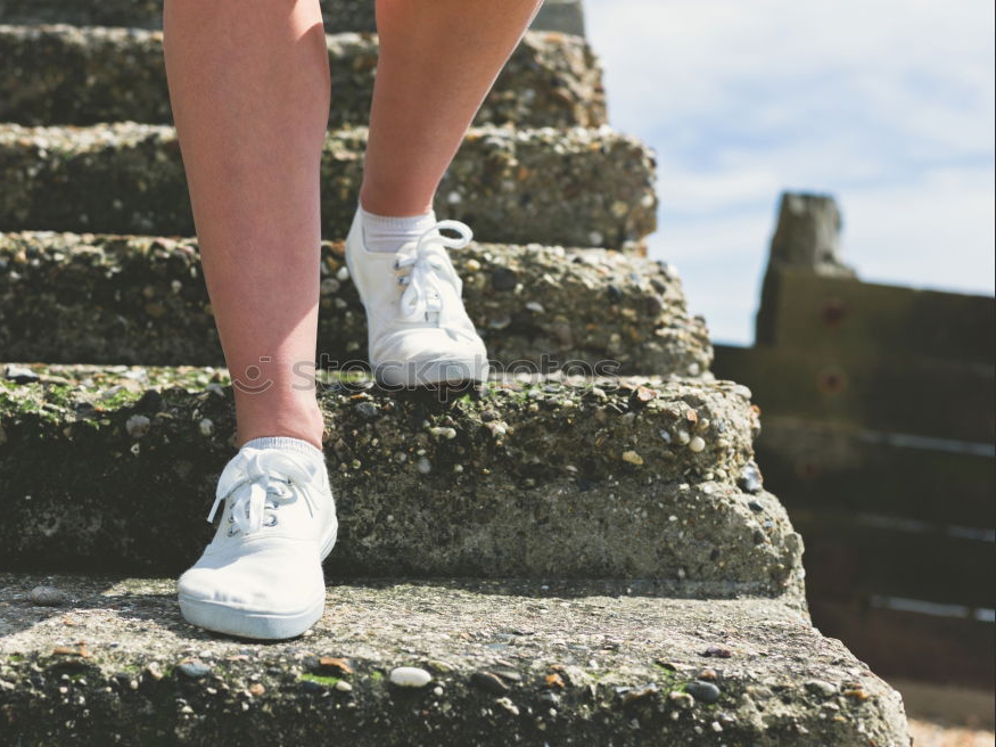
check: width of the white sneaker seen at (x=264, y=547) < 10 cm? True or false?
true
Is it the white ankle sock seen at (x=393, y=229) or the sneaker shoelace seen at (x=261, y=487) that's closer to the camera?
the sneaker shoelace
how far between the sneaker shoelace seen at (x=261, y=487) and the rubber shoe sole seen at (x=255, y=620)
No need to be exact.
10 cm
